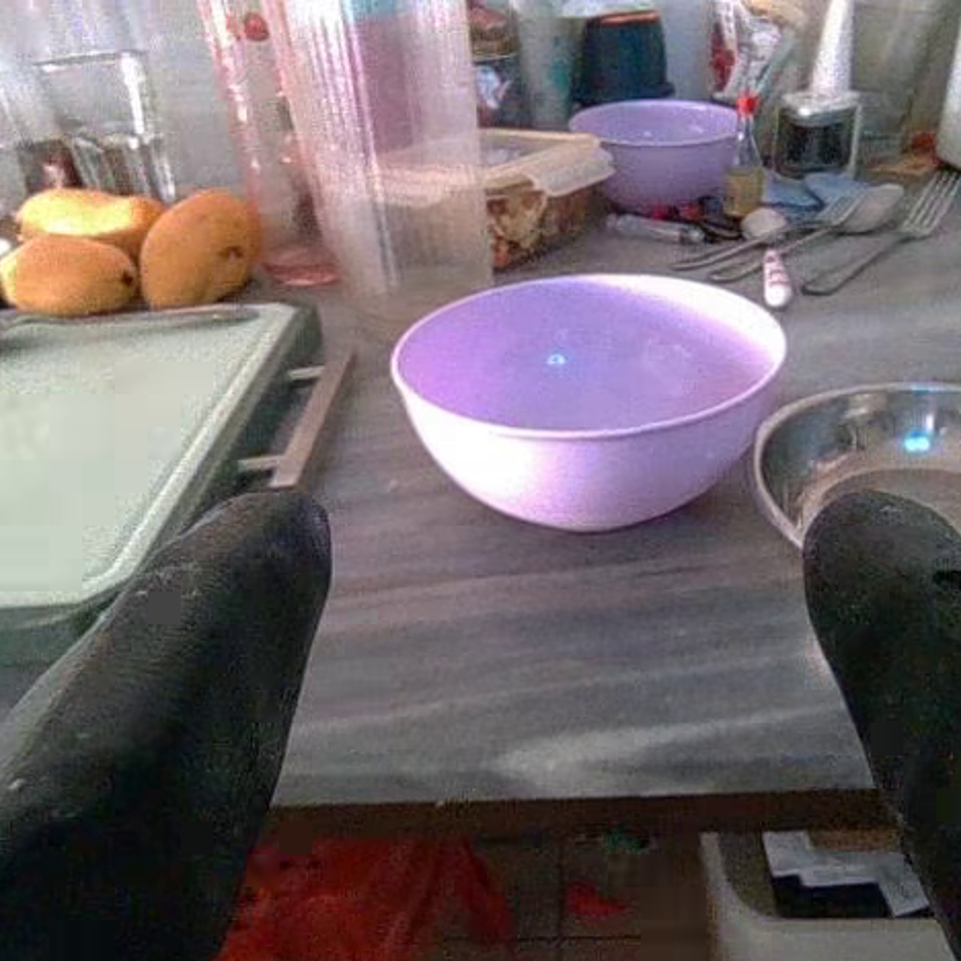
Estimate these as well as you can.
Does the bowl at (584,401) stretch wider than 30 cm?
No.
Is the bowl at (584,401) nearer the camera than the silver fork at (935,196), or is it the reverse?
The bowl is nearer.
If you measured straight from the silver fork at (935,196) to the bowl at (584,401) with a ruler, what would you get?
About 442 mm apart.
